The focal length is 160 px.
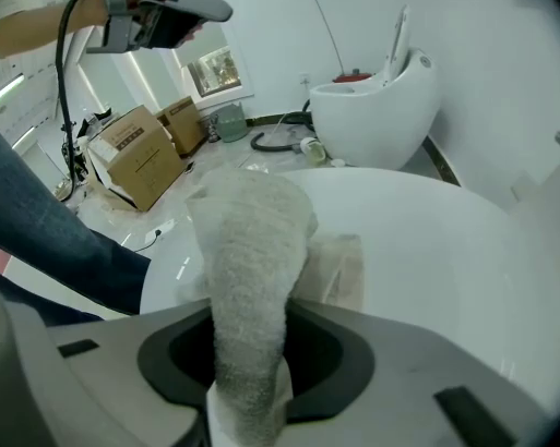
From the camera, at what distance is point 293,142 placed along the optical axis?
122.5cm

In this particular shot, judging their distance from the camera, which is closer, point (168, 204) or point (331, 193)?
point (331, 193)

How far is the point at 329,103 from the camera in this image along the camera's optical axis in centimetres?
66.5

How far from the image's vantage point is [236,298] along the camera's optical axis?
0.07 meters

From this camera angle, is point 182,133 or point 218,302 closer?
point 218,302

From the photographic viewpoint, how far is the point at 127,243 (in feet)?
2.70

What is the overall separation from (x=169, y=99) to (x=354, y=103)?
2.07m

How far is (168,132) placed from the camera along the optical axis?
48.21 inches

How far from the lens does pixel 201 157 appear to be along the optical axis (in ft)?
4.54

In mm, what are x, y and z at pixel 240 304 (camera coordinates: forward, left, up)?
(68, 17, -36)

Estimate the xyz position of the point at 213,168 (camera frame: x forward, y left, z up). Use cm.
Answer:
(118.8, 52.3, 43.9)

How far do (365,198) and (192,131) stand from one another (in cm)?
188.3

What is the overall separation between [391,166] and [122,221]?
192.5 cm

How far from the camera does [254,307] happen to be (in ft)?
0.22

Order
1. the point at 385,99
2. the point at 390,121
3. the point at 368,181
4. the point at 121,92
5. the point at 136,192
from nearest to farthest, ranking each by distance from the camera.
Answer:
the point at 368,181 → the point at 385,99 → the point at 390,121 → the point at 136,192 → the point at 121,92

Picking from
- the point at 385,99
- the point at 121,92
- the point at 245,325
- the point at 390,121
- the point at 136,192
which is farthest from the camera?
the point at 121,92

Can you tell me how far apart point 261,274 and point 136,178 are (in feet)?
4.29

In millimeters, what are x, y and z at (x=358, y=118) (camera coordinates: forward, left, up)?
(650, -376, 474)

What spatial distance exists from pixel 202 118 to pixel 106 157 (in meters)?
1.22

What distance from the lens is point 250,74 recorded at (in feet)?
3.96

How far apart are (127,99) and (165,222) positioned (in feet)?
6.11

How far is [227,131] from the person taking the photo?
4.602 ft

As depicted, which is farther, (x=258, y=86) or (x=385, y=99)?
(x=258, y=86)
